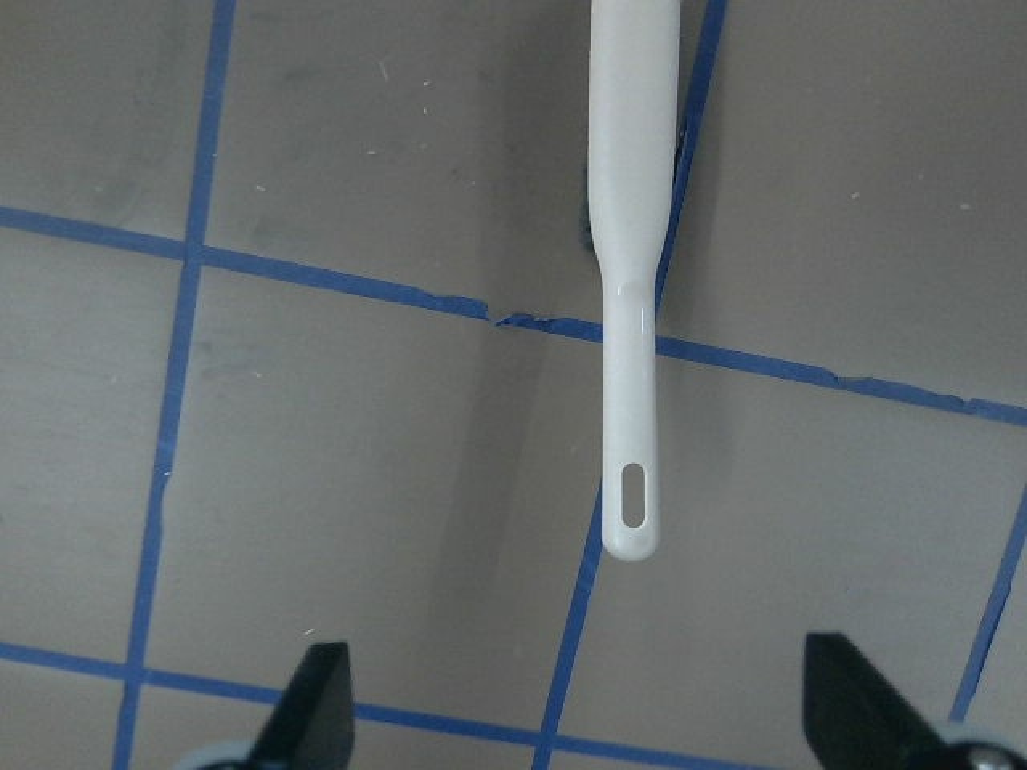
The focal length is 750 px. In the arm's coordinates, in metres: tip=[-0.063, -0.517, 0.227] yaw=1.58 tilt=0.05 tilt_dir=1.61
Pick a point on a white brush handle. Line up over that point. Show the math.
White brush handle: pixel (636, 32)
Going straight down, the gripper lands at: (518, 448)
Error right in the picture: about 0.053 m
Error up in the picture: about 0.191 m
Picture right, in the arm's axes = (cos(yaw), sin(yaw)) = (cos(1.58), sin(1.58)) = (-0.009, 1.000)
Picture up, in the arm's axes = (-sin(yaw), cos(yaw)) = (-1.000, -0.009)
Move = error right * picture right + error up * picture up = 0.053 * (-0.009, 1.000) + 0.191 * (-1.000, -0.009) = (-0.191, 0.051) m
New position = tip + move = (-0.063, -0.517) + (-0.191, 0.051) = (-0.254, -0.466) m
Distance to move = sqrt((-0.191)^2 + 0.051^2) = 0.198 m
Already lined up (within 0.02 m)? 0.198 >= 0.02, so no
